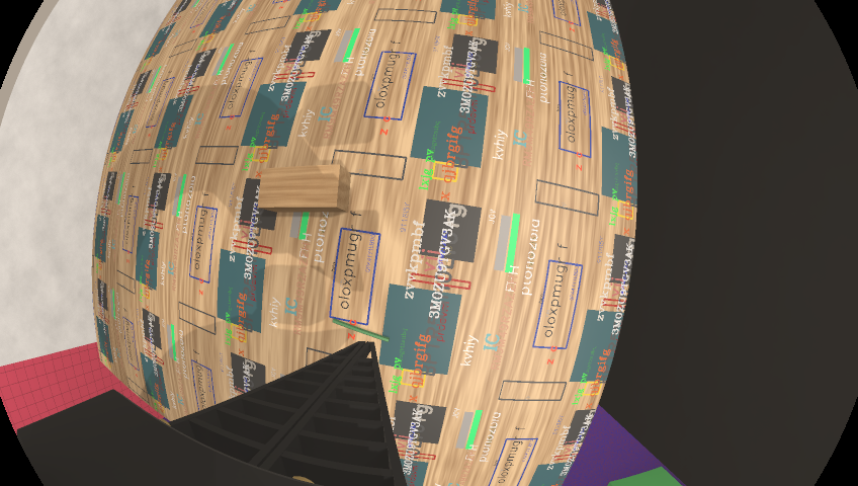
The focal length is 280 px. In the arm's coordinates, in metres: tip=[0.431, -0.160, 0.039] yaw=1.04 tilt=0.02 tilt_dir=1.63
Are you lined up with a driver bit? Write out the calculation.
Driver bit: pixel (360, 330)
Spot straight below the gripper: (384, 319)
Offset right in the image ≈ -0.018 m
Offset up in the image ≈ -0.009 m
Image right, in the arm's axes = (cos(yaw), sin(yaw)) = (cos(1.04), sin(1.04)) = (0.506, 0.862)
Image up, in the arm's axes = (-sin(yaw), cos(yaw)) = (-0.862, 0.506)
Move = offset right * image right + offset up * image up = -0.018 * (0.506, 0.862) + (-0.009) * (-0.862, 0.506) = (-0.001, -0.020) m
Target = tip + move = (0.431, -0.160) + (-0.001, -0.020) = (0.430, -0.180) m
Length of the move = sqrt((-0.001)^2 + (-0.020)^2) = 0.02002 m
Lined up (within 0.02 m)? 0.02002 >= 0.02, so no
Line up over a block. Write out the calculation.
Block: pixel (305, 188)
Spot straight below the gripper: (384, 319)
Offset right in the image ≈ -0.051 m
Offset up in the image ≈ 0.089 m
Image right, in the arm's axes = (cos(yaw), sin(yaw)) = (cos(1.04), sin(1.04)) = (0.506, 0.862)
Image up, in the arm's axes = (-sin(yaw), cos(yaw)) = (-0.862, 0.506)
Move = offset right * image right + offset up * image up = -0.051 * (0.506, 0.862) + 0.089 * (-0.862, 0.506) = (-0.103, 0.001) m
Target = tip + move = (0.431, -0.160) + (-0.103, 0.001) = (0.328, -0.159) m
Length of the move = sqrt((-0.103)^2 + 0.001^2) = 0.103 m
Already lined up (within 0.02 m)? 0.103 >= 0.02, so no
